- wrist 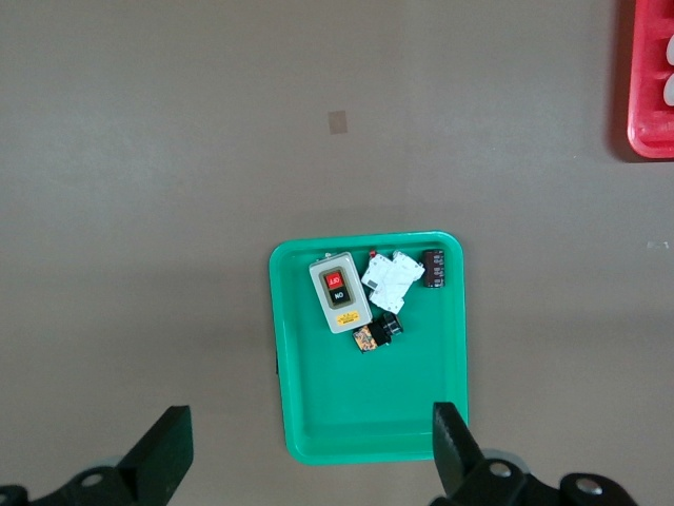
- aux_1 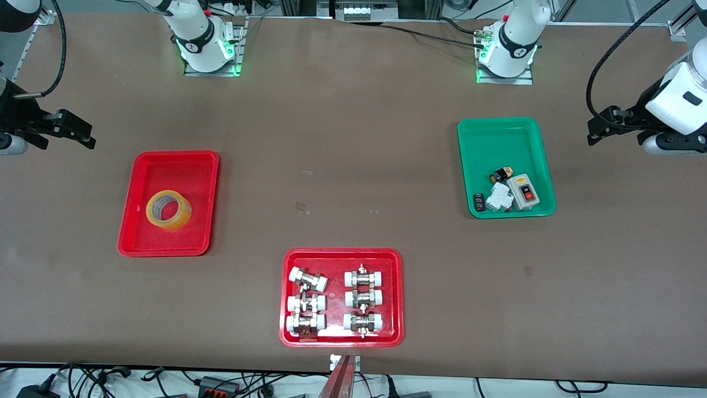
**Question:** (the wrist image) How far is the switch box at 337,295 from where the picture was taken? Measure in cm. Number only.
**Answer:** 53.6

